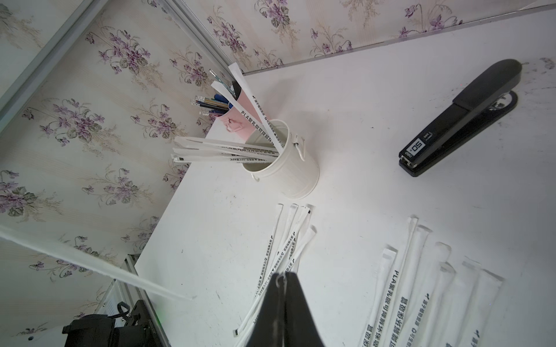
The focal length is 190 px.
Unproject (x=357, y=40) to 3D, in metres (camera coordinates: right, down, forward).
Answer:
(0.188, -0.299, 0.472)

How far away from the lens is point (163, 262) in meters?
0.525

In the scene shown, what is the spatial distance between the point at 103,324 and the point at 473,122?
71.6cm

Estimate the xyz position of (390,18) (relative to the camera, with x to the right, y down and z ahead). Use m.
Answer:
(0.230, -0.299, 0.405)

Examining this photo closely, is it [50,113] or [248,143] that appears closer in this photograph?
[248,143]

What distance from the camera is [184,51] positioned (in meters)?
0.679

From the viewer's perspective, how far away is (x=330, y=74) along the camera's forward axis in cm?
47.1

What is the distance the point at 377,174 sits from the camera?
12.11 inches

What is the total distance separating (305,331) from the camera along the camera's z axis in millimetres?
62

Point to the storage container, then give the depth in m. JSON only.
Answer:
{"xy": [289, 174], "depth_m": 0.309}

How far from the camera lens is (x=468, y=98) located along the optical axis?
23.2 cm

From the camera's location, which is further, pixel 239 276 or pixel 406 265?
pixel 239 276

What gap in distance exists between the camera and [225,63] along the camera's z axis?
0.761m

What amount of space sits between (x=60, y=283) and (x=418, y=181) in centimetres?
90.5

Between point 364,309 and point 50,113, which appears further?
point 50,113

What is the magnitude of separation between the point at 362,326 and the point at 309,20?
588 millimetres

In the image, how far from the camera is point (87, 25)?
47.6 cm

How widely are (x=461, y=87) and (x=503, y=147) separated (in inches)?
4.24
